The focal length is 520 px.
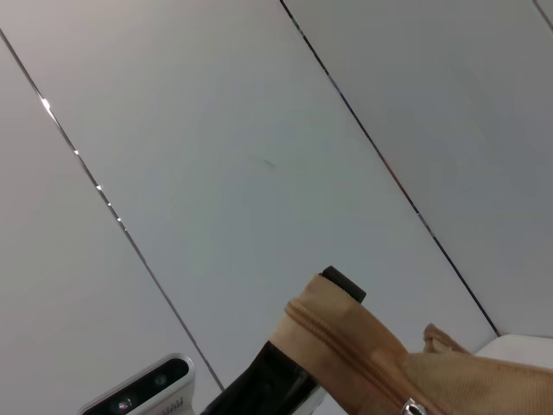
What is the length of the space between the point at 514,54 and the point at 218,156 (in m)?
0.426

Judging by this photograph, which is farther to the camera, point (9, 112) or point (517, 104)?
point (9, 112)

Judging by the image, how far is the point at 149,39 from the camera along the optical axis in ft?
2.651

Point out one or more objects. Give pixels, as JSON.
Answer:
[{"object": "zipper", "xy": [346, 346]}, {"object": "silver slider", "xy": [413, 406]}]

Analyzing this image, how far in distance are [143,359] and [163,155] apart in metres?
0.297

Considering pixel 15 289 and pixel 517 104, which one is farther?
pixel 15 289

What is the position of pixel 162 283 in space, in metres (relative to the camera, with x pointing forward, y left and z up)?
(0.764, 0.175, -0.109)

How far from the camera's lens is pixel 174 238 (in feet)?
2.541

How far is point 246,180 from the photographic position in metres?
0.803

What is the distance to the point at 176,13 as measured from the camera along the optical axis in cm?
82.0

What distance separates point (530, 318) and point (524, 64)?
0.380 meters

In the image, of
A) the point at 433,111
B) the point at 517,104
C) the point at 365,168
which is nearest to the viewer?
the point at 517,104

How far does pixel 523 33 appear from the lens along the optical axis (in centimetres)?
56.5

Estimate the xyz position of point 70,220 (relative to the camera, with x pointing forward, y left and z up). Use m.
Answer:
(0.754, 0.303, -0.016)

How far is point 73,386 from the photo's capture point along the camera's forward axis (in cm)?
72.9

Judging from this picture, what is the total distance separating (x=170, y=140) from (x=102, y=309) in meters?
0.264

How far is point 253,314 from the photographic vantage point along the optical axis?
2.554 ft

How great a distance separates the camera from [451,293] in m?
0.836
